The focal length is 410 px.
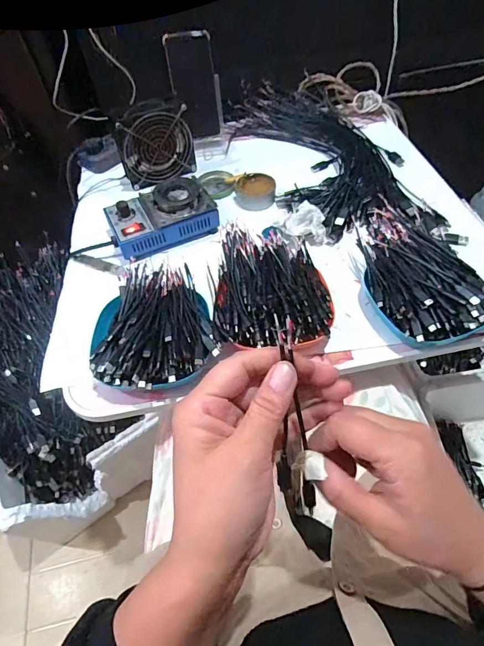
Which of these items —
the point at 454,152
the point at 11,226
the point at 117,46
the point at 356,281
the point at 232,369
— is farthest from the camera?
the point at 454,152

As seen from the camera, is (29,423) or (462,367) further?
(462,367)

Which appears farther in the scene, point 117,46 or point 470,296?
point 117,46

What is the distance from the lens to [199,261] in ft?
1.771

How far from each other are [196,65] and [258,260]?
426 millimetres

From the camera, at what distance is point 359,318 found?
1.665 ft

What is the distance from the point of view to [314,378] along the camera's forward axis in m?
0.246

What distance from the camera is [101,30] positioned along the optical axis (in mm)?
656

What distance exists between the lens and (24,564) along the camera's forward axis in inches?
32.23

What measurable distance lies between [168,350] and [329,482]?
239mm

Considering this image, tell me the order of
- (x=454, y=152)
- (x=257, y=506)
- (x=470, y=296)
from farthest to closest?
(x=454, y=152) > (x=470, y=296) > (x=257, y=506)

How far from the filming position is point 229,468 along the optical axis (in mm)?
208

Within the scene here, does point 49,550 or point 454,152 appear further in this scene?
point 454,152

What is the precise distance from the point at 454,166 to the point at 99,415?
3.616ft

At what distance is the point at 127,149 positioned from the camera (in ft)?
2.092

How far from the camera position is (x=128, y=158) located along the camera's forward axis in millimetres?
646

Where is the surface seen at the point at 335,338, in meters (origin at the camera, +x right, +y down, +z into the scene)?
(0.114, 0.018, 0.492)

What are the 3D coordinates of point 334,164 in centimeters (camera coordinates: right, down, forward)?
(15.9, -27.2, 69.6)

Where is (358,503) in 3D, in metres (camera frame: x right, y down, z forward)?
(0.068, 0.106, 0.238)

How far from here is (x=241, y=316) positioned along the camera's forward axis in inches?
18.13

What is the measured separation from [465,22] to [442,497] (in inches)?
39.07

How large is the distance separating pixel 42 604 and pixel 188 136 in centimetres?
92.0

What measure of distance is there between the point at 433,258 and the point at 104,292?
42.5 cm
